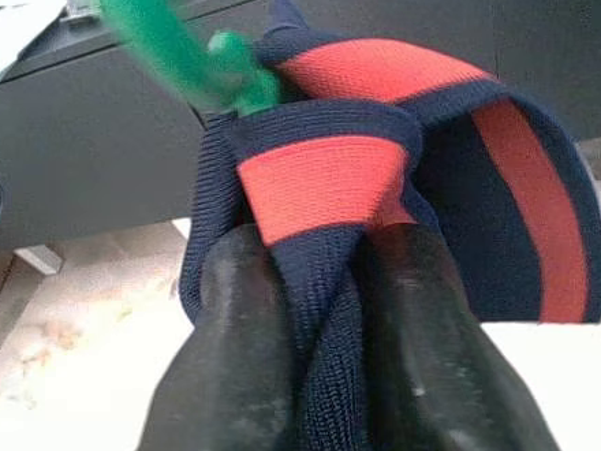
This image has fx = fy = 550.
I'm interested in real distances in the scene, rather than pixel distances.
Between the spot at pixel (x=6, y=40) and the spot at pixel (x=361, y=215), the distance is 696 millimeters.
The front-to-back separation from the spot at pixel (x=6, y=40) back to the spot at pixel (x=12, y=399) is 421 millimeters.
The spot at pixel (x=286, y=55) is at a depth of 86 millimeters.
From the lens, the spot at pixel (x=361, y=215) is about 74 millimeters away.
Between the spot at pixel (x=395, y=120) and the spot at pixel (x=10, y=301), the nearer to the camera turns out to be the spot at pixel (x=395, y=120).
